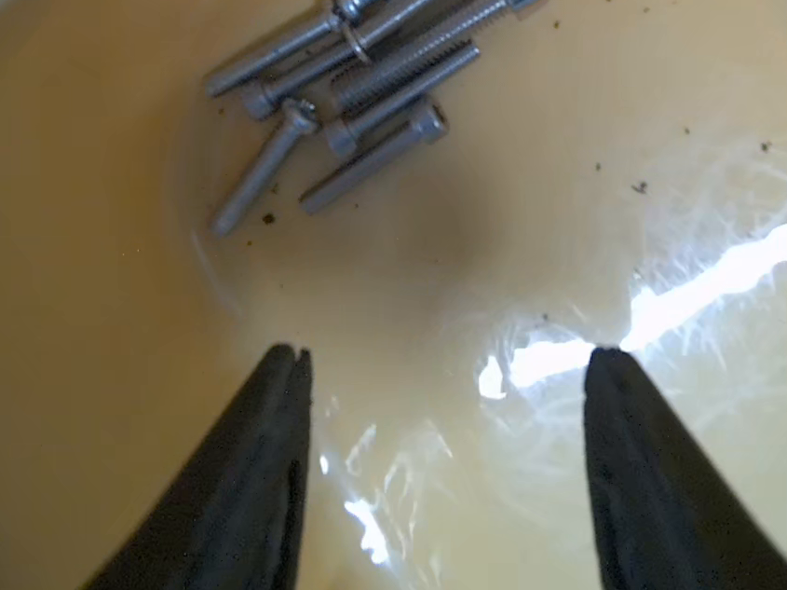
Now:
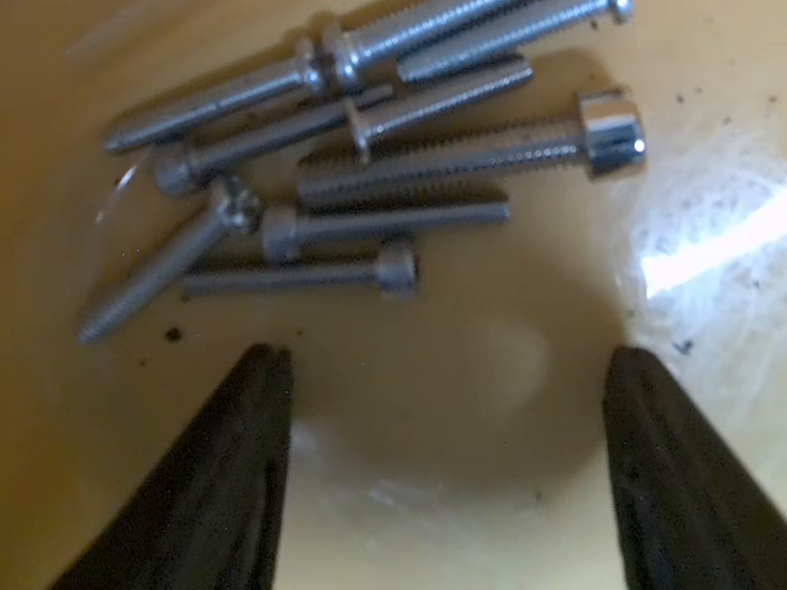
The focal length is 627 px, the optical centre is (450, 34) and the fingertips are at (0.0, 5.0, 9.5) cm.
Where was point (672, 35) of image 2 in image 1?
out of view
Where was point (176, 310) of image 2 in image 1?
[269, 200]
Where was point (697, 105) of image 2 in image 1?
[621, 2]
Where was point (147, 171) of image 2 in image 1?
[239, 103]
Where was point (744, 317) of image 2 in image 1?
[683, 158]
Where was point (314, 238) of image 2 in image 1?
[364, 131]
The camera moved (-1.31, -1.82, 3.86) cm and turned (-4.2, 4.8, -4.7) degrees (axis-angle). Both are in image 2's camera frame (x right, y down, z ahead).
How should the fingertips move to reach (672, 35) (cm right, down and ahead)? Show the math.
Same point in image 1: out of view, so can't triangulate
Depth: about 8.8 cm
Right of the camera = (x - centre x) * depth / focal length = (672 - 450) * 8.8 / 627 = 3.1 cm
Down from the camera = (y - centre y) * depth / focal length = (35 - 34) * 8.8 / 627 = 0.0 cm
Offset = (right, down, depth) - fingertips = (3.1, 0.0, 8.8) - (0.0, 5.0, 9.5) = (3.1, -5.0, -0.7) cm
Between the fingers? no
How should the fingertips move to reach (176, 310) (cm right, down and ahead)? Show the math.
Same point in image 1: (269, 200)
Lens distortion: small
Corrected for the turn = (269, 200) rotated by (4.2, -4.8, 4.7) degrees = (203, 138)
Parallax in y = 138 - 310 = -172 px
Pixels from centre = 138 - 34 = 104 px
Depth = (focal length * move down - pixels from centre * move ahead) / parallax = (627 * (-1.82) - 104 * 3.86) / (-172) = (-1141.14 - 401.44) / (-172) = -1542.58 / (-172) = 9.0 cm
Right of the camera: about -3.9 cm
Down from the camera: about 3.7 cm
Offset = (right, down, depth) - fingertips = (-3.9, 3.7, 9.0) - (0.0, 5.0, 9.5) = (-3.9, -1.3, -0.5) cm
Between the fingers? maybe
